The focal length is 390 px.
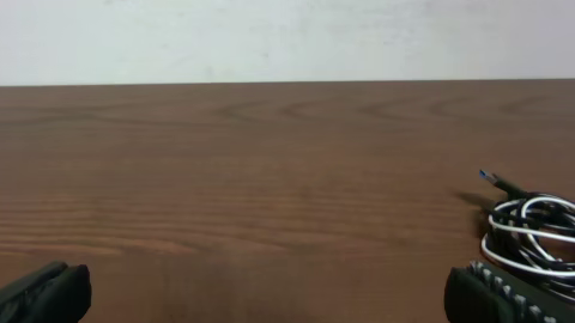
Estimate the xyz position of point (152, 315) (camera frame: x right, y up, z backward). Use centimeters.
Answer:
(-9.4, -10.7, -27.0)

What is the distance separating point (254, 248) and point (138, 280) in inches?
3.67

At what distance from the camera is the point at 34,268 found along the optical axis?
0.979ft

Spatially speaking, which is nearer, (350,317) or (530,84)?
(350,317)

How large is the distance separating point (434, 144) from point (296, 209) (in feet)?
0.68

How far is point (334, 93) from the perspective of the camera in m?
0.58

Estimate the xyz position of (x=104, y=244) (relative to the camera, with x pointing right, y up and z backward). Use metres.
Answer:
(-0.153, -0.070, -0.321)

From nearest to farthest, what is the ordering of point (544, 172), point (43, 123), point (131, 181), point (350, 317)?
1. point (350, 317)
2. point (131, 181)
3. point (544, 172)
4. point (43, 123)

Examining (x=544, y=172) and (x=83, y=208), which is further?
(x=544, y=172)

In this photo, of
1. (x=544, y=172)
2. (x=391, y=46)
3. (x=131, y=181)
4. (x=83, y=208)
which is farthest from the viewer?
(x=391, y=46)

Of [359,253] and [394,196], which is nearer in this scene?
[359,253]

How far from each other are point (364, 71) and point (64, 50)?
1.507ft

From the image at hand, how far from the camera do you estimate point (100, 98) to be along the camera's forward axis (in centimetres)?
55.1

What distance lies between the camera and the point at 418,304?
0.29 metres

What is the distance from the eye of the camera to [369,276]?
30.5 cm

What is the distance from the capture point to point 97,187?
38.4 centimetres

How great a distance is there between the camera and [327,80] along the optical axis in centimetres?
62.0

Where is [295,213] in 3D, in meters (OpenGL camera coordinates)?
(0.007, -0.048, -0.361)

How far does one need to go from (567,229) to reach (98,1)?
59.8 centimetres

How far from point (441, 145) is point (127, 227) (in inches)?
14.05

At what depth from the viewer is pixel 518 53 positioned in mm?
624

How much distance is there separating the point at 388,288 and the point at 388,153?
19.0 cm

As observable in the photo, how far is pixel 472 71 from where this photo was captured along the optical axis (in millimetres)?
633
